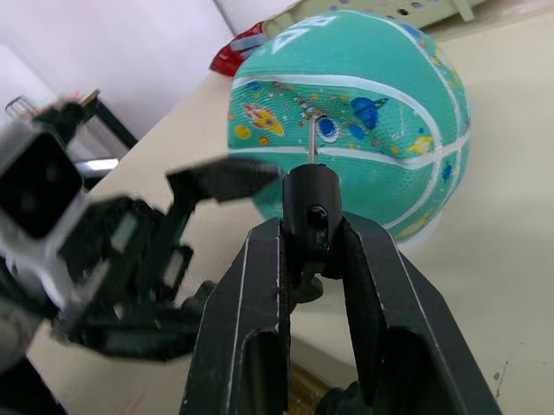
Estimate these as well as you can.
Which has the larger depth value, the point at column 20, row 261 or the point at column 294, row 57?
The point at column 294, row 57.
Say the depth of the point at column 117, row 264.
Roughly 169 millimetres.
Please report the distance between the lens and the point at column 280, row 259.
Roughly 75 millimetres.
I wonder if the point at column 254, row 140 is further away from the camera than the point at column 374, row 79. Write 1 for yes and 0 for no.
1
